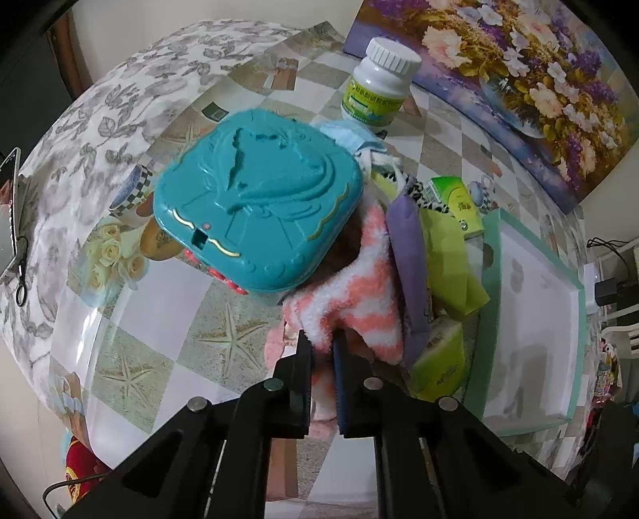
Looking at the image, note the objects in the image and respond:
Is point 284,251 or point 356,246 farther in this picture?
point 356,246

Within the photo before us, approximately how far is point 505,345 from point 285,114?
0.34 metres

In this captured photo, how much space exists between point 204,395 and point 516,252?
35.9 centimetres

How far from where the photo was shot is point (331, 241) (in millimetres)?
98

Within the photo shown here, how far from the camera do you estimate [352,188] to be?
0.10 m

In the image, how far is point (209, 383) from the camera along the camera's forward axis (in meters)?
0.14

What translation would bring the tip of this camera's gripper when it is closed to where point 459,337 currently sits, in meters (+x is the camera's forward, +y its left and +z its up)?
(0.007, -0.093, -0.007)

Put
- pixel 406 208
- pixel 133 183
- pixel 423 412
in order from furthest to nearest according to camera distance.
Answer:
pixel 133 183
pixel 406 208
pixel 423 412

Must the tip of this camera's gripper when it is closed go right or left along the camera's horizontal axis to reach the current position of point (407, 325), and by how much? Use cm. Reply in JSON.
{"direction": "right", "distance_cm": 4.0}

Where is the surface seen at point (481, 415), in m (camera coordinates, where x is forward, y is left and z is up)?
(0.145, -0.136, -0.119)

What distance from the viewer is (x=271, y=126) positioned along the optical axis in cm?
9.9

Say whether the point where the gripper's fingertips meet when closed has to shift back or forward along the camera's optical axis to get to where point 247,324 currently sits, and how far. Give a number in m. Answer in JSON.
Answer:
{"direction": "forward", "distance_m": 0.030}

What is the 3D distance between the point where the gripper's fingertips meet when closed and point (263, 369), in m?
0.05

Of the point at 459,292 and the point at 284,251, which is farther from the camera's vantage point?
the point at 459,292

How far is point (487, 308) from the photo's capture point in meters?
0.19

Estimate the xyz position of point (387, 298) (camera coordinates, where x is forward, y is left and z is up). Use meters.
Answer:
(0.099, -0.029, -0.010)

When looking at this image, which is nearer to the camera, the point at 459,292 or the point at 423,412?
the point at 423,412

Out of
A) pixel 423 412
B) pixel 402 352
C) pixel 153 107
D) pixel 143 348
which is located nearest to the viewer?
pixel 423 412

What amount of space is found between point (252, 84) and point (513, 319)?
404 millimetres

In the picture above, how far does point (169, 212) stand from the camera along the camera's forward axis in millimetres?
82

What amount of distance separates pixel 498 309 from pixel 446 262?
3.69 inches

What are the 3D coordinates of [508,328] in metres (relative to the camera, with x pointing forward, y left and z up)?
(0.203, -0.208, -0.059)

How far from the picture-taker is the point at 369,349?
0.347 feet

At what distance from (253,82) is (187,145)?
12.3cm

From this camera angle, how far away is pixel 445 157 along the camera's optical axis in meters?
0.25

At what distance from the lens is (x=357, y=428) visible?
0.205ft

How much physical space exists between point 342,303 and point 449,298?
83 millimetres
